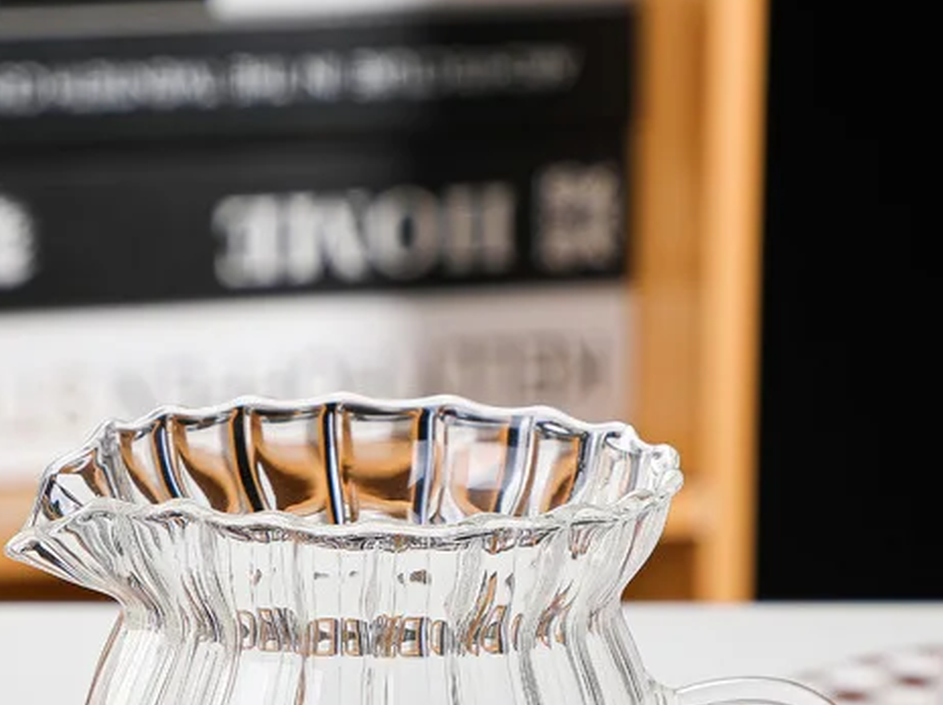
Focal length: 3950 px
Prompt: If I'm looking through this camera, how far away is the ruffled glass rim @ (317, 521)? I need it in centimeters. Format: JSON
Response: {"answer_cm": 53.2}

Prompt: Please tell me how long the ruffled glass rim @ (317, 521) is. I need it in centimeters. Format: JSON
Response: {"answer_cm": 8.5}

